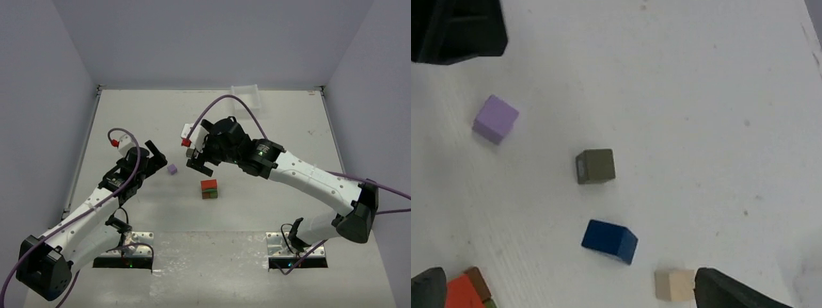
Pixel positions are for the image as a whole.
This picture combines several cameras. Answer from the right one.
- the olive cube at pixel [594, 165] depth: 40.2 cm.
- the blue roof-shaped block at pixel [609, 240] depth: 40.7 cm.
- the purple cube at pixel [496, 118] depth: 37.6 cm.
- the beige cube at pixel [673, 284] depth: 41.6 cm.
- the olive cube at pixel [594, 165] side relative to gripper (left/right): Right.
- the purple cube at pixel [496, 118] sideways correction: 7.2 cm left.
